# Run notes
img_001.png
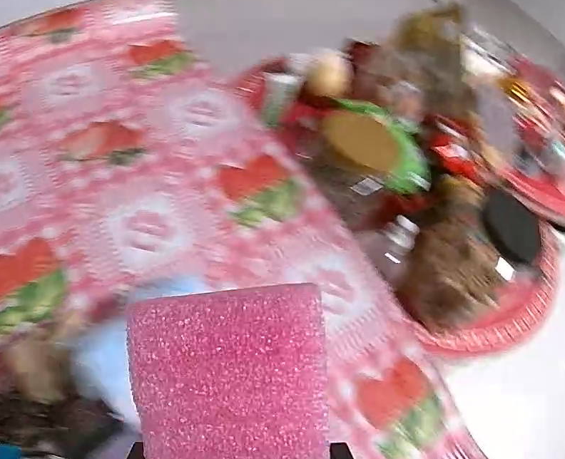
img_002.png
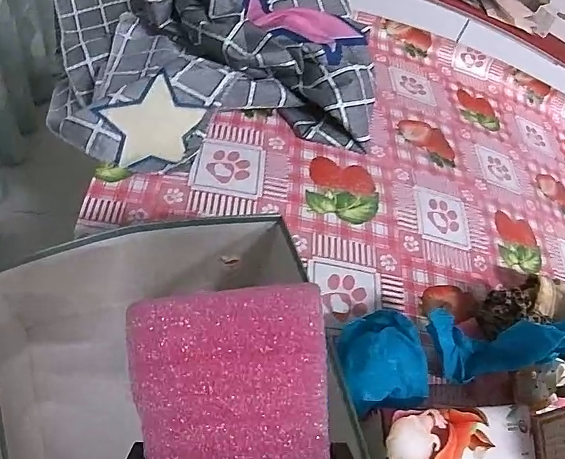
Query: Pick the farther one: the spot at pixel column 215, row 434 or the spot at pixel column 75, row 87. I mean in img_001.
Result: the spot at pixel column 75, row 87
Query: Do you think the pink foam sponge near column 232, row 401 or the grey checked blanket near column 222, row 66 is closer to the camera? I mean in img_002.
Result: the pink foam sponge
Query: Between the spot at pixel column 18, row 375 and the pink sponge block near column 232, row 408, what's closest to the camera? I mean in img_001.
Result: the pink sponge block near column 232, row 408
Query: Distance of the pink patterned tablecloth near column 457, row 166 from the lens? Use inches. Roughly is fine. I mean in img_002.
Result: about 22 in
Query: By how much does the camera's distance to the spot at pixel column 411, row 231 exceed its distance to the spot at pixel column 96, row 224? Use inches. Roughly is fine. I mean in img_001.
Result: about 6 in
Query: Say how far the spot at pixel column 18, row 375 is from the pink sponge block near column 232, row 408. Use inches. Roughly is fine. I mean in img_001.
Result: about 9 in
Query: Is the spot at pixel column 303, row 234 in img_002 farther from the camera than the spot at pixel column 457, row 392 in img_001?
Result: no
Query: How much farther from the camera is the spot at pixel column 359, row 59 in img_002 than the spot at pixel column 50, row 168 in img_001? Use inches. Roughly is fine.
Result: 4 in
